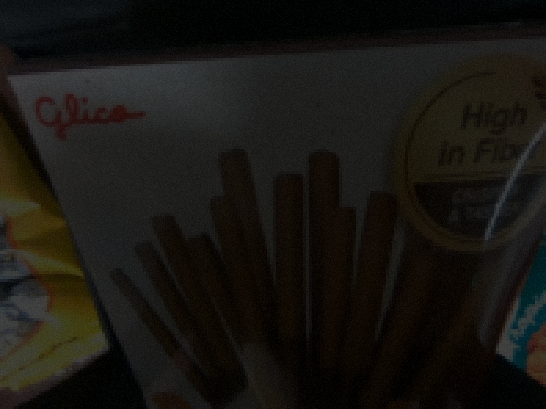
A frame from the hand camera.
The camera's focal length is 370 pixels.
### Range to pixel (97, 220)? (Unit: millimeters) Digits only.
57

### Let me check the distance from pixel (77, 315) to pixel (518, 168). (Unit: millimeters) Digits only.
169

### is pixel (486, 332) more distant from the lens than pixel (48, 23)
no

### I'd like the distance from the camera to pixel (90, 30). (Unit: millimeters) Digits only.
149

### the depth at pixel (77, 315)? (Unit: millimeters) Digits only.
161

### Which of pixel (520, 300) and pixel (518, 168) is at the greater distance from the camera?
pixel (520, 300)

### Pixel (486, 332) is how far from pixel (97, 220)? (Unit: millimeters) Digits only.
66

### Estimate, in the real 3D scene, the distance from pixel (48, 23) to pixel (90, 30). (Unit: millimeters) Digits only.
17

